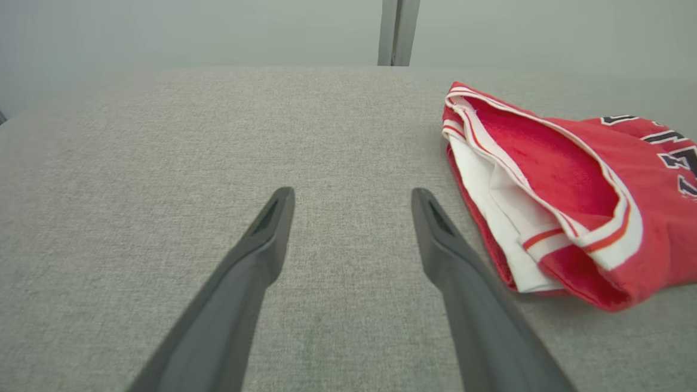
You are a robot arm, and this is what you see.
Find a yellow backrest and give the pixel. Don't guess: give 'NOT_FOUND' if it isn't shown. NOT_FOUND
Which is farther out, the spot at <493, 62> or the jersey near <589, 214>? Don't guess: give 'NOT_FOUND' if it isn't shown. The spot at <493, 62>
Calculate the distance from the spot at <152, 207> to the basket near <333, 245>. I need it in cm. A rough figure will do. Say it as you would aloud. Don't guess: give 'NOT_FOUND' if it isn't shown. NOT_FOUND
How far apart, point to point, are the spot at <476, 186> and the spot at <228, 268> in cm? A rough figure will do. Say it as you would aloud. Eighteen centimetres
Determine whether the spot at <357, 104> is positioned farther from the camera than the spot at <455, 53>. (yes/no) No
